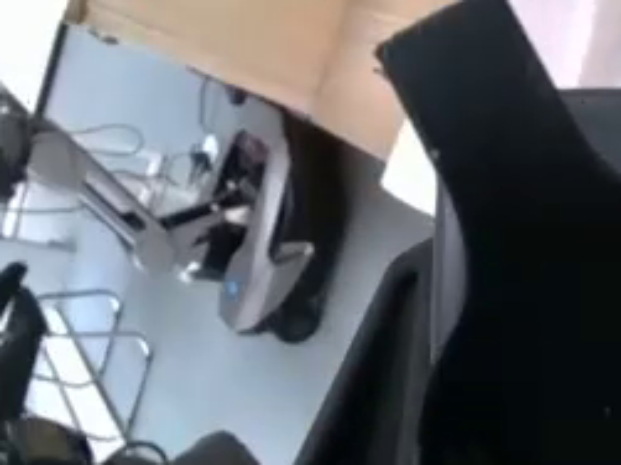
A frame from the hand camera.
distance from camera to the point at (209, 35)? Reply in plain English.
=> The depth of the point at (209, 35) is 861mm.
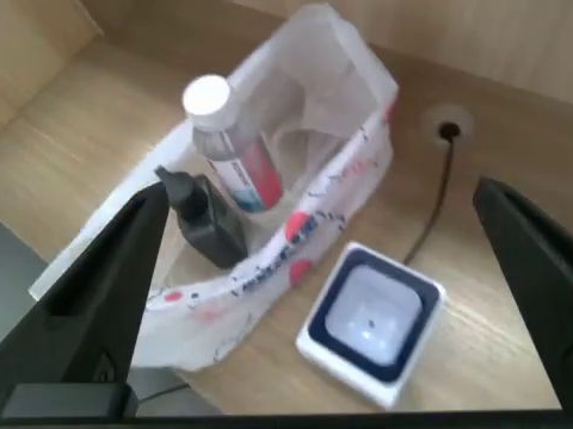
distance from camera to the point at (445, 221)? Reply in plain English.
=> The depth of the point at (445, 221) is 394mm.
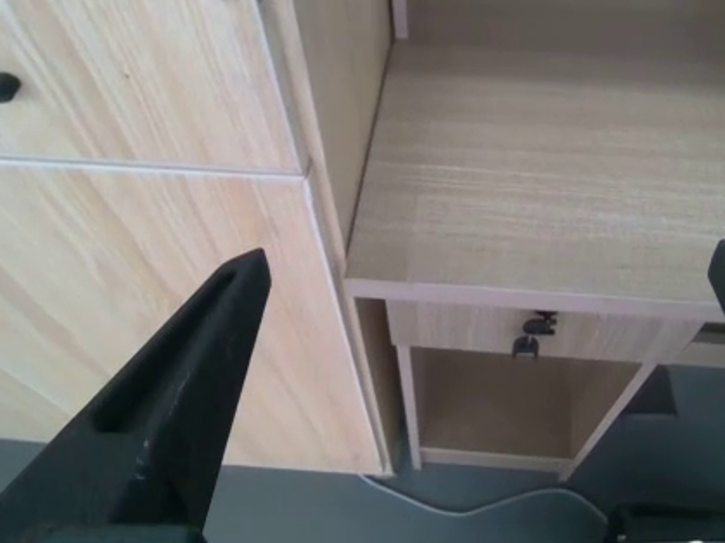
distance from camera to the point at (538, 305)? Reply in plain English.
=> The depth of the point at (538, 305) is 432mm.
